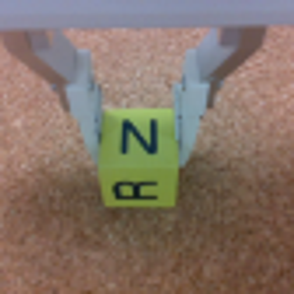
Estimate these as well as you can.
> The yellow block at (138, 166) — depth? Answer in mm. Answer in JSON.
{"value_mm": 163}
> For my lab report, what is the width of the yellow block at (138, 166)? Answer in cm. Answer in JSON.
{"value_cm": 3.5}
